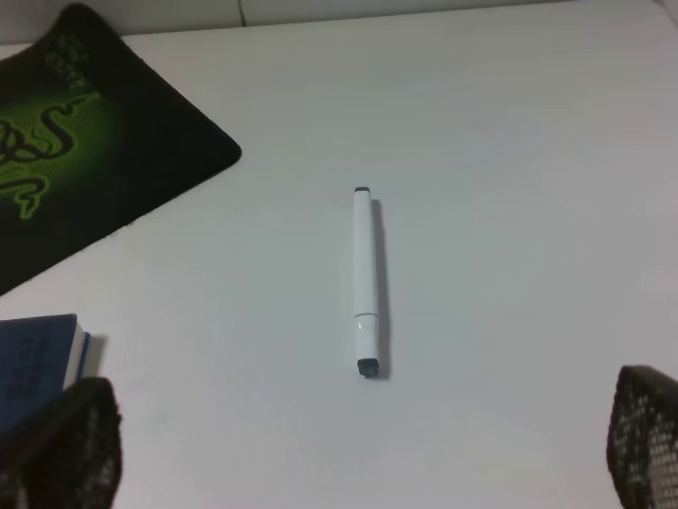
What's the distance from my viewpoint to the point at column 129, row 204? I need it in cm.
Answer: 51
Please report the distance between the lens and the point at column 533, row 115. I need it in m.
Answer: 0.56
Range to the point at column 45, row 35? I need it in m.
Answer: 0.64
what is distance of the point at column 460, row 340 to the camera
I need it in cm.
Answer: 42
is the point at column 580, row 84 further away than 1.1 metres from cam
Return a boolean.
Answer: False
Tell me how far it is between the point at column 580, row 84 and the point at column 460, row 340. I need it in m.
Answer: 0.30
